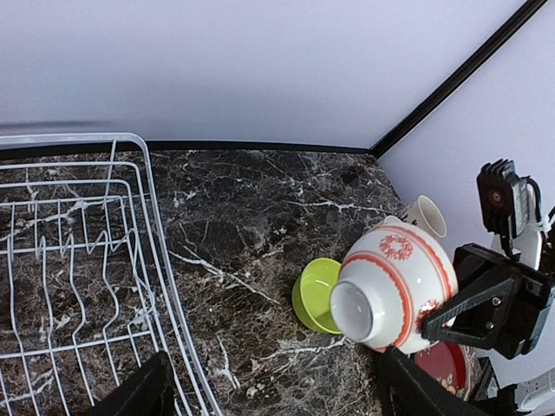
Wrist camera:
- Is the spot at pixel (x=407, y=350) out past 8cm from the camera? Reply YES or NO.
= YES
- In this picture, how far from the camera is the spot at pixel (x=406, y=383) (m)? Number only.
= 0.069
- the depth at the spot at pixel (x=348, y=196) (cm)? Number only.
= 63.7
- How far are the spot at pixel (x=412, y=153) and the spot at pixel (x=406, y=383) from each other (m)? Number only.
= 0.859
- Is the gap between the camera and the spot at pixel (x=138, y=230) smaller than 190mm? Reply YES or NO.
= NO
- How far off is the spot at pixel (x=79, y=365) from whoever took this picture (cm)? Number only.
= 23.6
